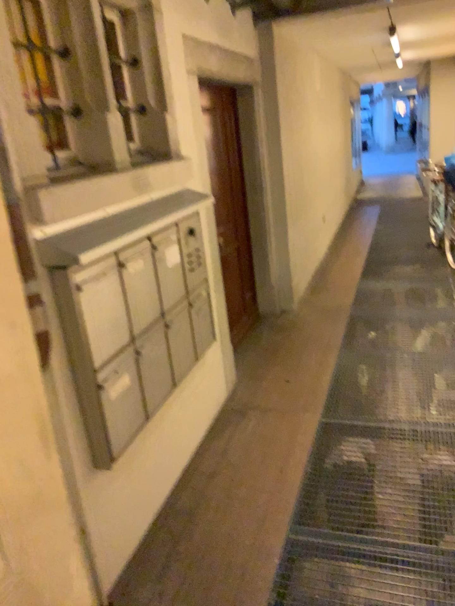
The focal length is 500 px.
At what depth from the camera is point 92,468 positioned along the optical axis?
198 centimetres

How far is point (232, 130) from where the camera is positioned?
422 cm

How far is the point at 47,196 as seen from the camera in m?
1.72

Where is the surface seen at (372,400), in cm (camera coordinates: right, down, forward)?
(95, 68, 330)

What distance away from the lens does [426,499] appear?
7.89 ft

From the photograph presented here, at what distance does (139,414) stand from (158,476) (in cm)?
43

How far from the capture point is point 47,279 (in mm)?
1596

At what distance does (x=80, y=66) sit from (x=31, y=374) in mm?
1387

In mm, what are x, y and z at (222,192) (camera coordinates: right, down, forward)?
(-30, -860, 4141)

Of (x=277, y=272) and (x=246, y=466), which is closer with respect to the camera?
(x=246, y=466)

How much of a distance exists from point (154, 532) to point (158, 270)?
1227 mm

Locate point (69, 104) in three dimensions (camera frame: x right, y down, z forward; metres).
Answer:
(-0.65, -0.80, 2.09)

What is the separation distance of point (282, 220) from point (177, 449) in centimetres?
265

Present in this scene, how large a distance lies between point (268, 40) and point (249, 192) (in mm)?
1305

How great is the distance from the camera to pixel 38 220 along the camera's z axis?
169 centimetres

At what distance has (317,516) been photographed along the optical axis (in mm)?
2393

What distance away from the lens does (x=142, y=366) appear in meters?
2.20

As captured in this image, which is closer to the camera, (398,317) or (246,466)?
(246,466)

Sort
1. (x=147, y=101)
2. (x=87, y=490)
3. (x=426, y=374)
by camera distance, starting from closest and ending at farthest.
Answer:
(x=87, y=490) → (x=147, y=101) → (x=426, y=374)

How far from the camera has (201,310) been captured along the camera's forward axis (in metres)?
2.88

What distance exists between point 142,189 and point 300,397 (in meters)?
1.84

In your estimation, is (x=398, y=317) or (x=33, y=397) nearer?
(x=33, y=397)

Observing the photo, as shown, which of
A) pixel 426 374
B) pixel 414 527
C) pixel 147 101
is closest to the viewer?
pixel 414 527
